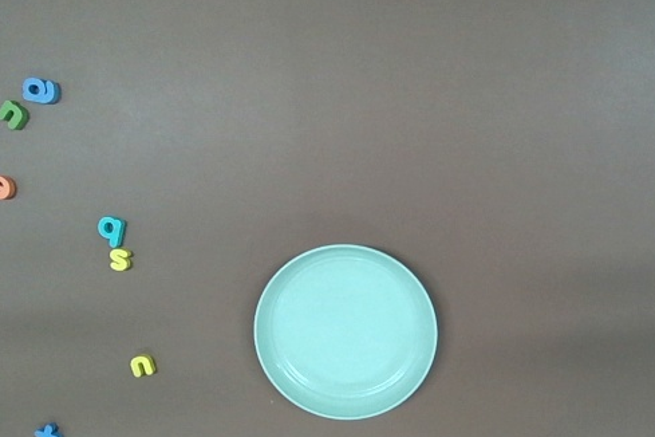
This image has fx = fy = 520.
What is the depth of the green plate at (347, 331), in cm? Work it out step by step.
True span ≈ 19.9 cm
Edges: (281, 268), (409, 396)
Span in the image = √((409 − 281)² + (396 − 268)²) = 181 px
Depth = focal length × true span ÷ span in the image = 520 × 19.9 ÷ 181 = 57.2 cm
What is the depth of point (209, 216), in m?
0.57
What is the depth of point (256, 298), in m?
0.58
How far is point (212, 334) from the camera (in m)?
0.59
